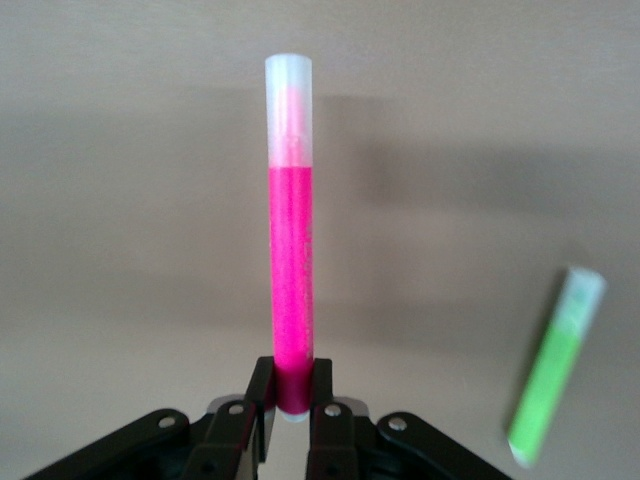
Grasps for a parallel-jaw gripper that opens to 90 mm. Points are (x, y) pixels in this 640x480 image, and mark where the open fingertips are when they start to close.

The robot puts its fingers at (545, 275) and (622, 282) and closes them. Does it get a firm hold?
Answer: No

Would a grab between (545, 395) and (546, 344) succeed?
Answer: No

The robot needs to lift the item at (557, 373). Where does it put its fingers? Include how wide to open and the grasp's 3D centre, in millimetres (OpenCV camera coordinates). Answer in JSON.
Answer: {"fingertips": [[514, 366], [576, 374]], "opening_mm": 37, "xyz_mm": [134, 78, 231]}

